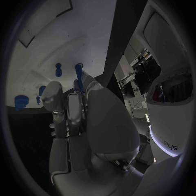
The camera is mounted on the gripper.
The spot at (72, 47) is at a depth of 3.1 in.
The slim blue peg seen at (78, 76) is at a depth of 5.1 in.
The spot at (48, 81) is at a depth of 4.5 in.
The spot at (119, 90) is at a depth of 49.0 in.
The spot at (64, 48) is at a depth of 2.9 in.
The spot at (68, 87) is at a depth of 7.9 in.
